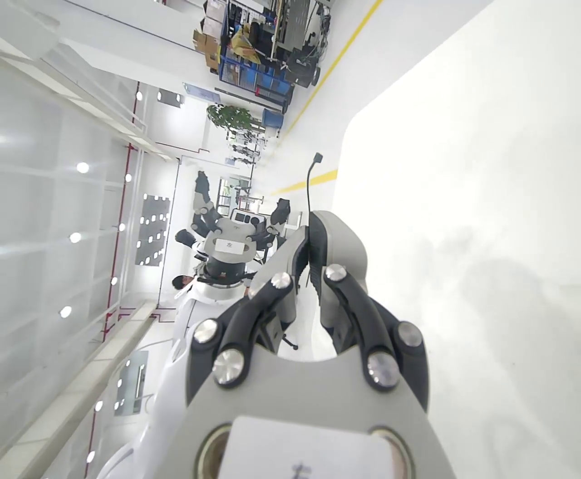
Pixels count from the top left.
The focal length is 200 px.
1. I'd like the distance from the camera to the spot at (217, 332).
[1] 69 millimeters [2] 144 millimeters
[1] 69 millimeters
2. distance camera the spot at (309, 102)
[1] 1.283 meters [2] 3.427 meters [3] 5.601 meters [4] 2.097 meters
[2] 3.427 meters
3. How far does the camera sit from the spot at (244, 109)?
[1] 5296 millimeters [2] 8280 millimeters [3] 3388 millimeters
[1] 5296 millimeters
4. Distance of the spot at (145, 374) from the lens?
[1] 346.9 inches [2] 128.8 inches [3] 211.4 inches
[3] 211.4 inches
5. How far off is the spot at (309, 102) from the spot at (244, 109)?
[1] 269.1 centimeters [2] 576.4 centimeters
[1] 269.1 centimeters
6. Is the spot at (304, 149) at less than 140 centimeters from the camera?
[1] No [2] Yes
[1] No
